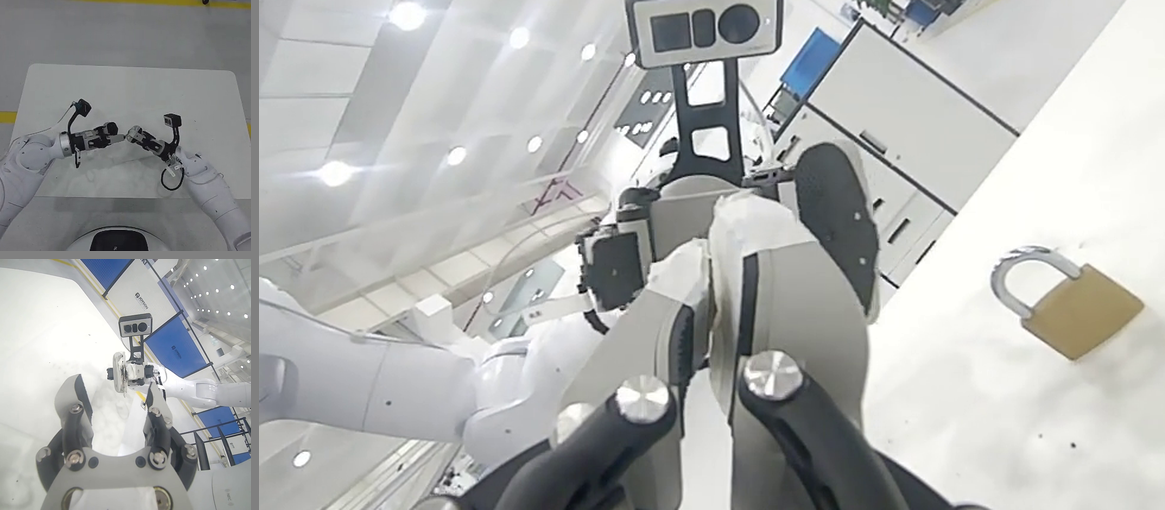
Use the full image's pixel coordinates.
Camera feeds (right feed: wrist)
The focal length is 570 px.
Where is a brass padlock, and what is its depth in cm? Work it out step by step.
Location: (1068, 309)
Edge pixels: (1035, 338), (1083, 264)
Size in pixels = √((1083 - 1035)² + (338 - 264)²) = 88 px
Real size ≈ 4.4 cm
Depth = focal length · real size / size in pixels = 570 · 4.4 / 88 = 28.5 cm
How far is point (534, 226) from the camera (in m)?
7.00
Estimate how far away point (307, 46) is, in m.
3.54
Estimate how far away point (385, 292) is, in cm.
577.3
